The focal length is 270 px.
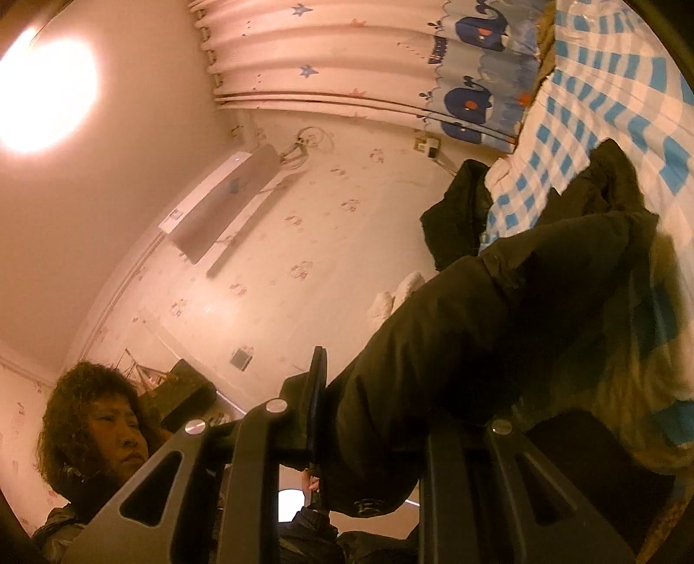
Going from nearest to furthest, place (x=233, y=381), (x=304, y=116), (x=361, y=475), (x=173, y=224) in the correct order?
(x=361, y=475)
(x=233, y=381)
(x=173, y=224)
(x=304, y=116)

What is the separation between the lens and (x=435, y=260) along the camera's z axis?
1.207 metres

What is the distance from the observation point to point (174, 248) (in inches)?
55.72

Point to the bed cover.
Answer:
(607, 109)

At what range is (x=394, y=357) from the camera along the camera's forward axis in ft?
0.275

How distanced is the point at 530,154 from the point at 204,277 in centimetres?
159.5

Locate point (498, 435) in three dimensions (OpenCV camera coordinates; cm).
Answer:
(4.4, 4.3, 6.3)

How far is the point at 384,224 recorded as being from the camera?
1.428 metres

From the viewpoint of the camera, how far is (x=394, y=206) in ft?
4.895

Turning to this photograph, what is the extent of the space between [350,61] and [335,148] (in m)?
0.710

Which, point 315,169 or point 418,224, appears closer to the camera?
point 418,224

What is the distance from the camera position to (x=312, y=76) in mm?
1118

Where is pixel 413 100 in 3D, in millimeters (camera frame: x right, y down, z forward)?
(296, -887, 1009)

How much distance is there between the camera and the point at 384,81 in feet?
3.286

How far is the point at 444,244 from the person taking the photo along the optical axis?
3.784 feet

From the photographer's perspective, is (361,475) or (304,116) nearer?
(361,475)

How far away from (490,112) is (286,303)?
4.253ft

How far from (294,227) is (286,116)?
88.5cm
